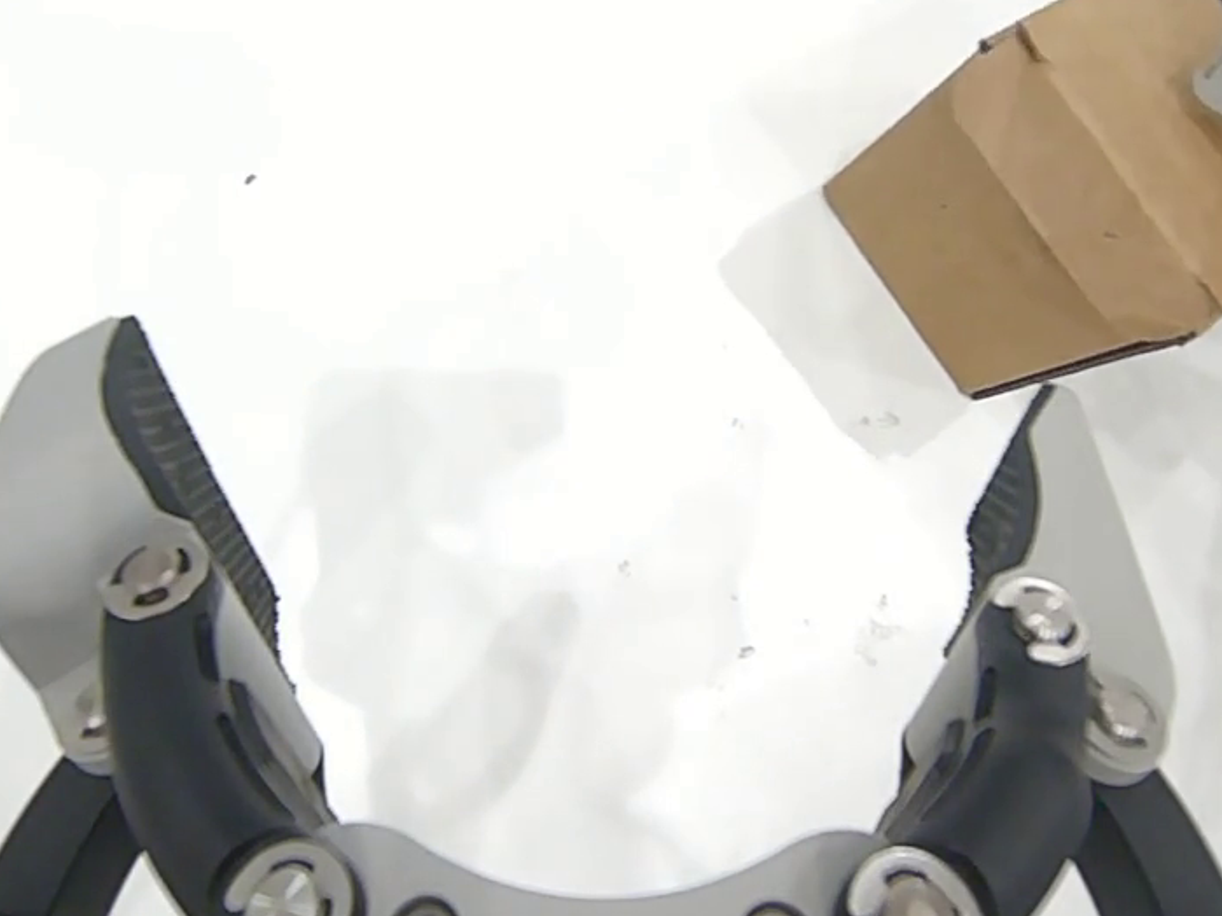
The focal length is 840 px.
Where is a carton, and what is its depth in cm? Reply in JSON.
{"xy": [1044, 224], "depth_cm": 21.1}
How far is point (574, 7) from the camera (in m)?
0.271
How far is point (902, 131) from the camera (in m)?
0.231
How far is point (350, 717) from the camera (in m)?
0.206
